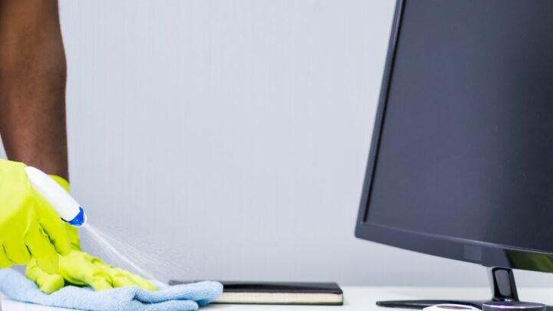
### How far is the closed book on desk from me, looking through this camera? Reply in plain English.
Somewhere near 1.65 m.

